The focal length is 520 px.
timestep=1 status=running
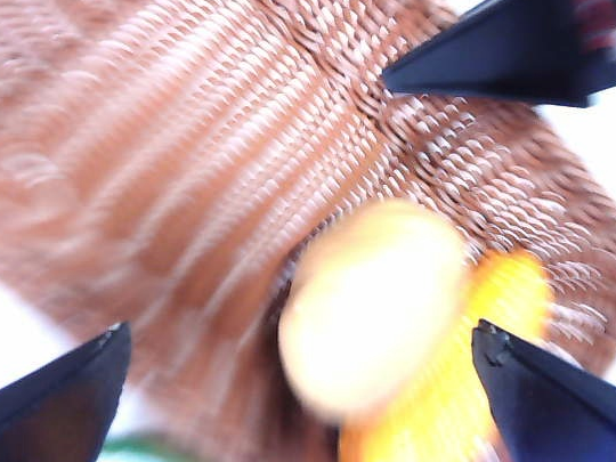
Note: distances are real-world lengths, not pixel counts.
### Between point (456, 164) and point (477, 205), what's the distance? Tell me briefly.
Around 2.5 cm, point to point.

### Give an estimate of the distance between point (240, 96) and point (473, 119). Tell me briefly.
About 11.1 cm apart.

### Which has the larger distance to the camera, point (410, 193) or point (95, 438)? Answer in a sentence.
Point (410, 193) is deeper.

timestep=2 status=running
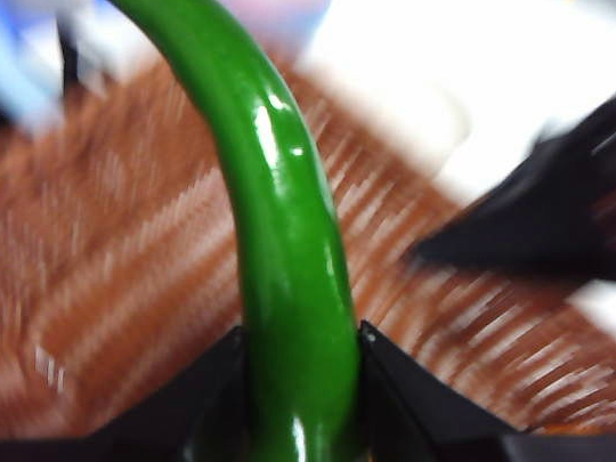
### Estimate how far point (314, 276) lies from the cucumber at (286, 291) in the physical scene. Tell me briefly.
Somewhere around 0.6 cm.

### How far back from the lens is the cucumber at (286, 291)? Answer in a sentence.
I'd say 10.6 cm.

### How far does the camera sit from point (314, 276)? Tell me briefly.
Around 10.7 cm.

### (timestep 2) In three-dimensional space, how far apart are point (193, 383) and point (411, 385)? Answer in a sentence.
That's roughly 4.0 cm.

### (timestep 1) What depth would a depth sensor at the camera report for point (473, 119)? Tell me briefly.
Roughly 24.5 cm from the viewpoint.

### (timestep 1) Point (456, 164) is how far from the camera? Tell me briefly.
Somewhere near 26.2 cm.

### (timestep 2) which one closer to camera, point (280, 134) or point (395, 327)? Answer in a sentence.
The nearer one is point (280, 134).

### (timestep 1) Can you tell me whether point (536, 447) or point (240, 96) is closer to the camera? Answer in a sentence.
Point (536, 447) is the nearer one.

